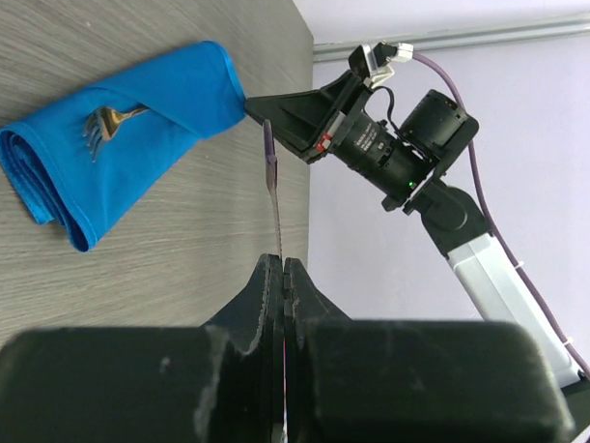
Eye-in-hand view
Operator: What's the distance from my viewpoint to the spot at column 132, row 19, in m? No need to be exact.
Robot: 0.30 m
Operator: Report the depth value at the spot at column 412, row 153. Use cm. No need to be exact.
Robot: 42 cm
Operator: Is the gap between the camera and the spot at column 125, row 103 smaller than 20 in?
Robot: yes
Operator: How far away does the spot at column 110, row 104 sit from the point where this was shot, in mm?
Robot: 261 mm
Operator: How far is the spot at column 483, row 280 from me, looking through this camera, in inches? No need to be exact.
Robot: 16 in
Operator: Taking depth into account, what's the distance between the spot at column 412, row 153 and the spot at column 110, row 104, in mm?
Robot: 304 mm
